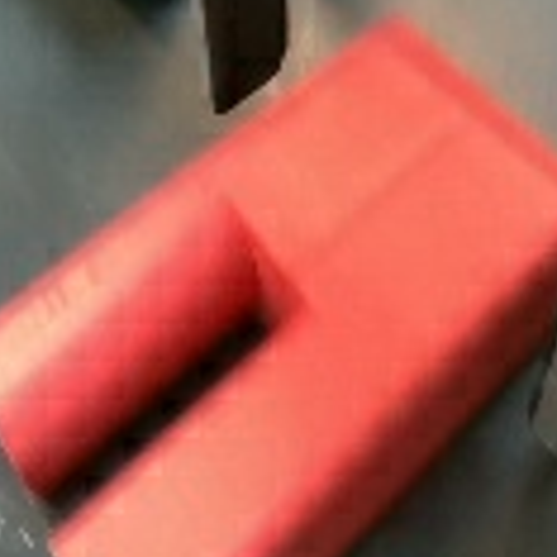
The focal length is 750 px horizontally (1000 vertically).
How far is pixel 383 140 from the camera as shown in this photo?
0.143m

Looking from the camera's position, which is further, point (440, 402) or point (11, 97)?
point (11, 97)

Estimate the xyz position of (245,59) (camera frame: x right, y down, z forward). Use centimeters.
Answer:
(-0.7, -3.7, 17.2)

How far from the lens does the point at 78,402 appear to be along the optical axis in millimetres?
131

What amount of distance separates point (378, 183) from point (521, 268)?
1.13 inches

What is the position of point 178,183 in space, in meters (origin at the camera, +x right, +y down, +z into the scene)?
(-0.019, -0.013, 0.145)

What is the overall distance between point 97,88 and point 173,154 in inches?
1.17

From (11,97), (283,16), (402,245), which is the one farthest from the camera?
(11,97)

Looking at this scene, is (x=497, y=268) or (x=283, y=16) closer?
(x=497, y=268)

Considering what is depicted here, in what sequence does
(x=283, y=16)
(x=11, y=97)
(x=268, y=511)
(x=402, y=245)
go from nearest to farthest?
(x=268, y=511) → (x=402, y=245) → (x=283, y=16) → (x=11, y=97)

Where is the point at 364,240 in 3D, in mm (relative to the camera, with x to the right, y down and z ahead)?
(15, -5, 132)

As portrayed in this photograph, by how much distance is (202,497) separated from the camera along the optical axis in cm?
11.1

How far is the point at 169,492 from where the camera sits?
112 millimetres

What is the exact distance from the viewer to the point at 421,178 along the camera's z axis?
5.41 inches

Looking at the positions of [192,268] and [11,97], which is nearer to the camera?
[192,268]

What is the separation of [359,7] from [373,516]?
0.115 metres

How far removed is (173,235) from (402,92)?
0.050 metres

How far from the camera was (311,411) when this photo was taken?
0.116m

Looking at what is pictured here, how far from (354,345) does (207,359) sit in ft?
0.135

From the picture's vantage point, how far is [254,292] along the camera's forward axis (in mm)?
145

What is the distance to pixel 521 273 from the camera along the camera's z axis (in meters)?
0.126

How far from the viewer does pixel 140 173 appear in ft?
0.597

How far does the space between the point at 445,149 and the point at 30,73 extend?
0.117 metres
